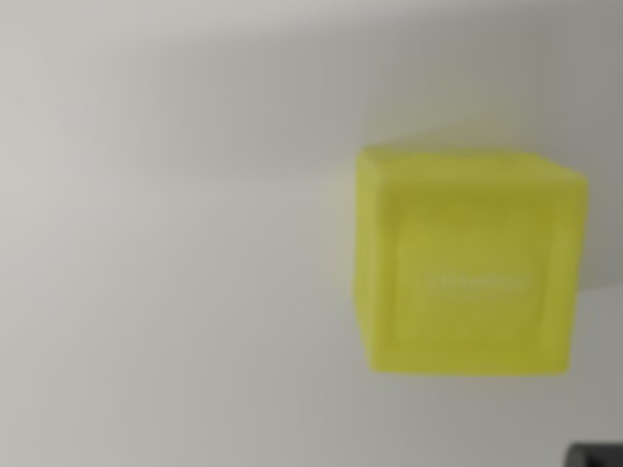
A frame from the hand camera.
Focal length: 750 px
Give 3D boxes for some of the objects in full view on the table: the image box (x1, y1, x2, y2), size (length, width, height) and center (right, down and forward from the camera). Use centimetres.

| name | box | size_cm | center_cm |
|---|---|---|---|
| yellow cube | [355, 146, 587, 375] | [5.5, 5.4, 5.6] | [4.0, 0.5, 22.4] |

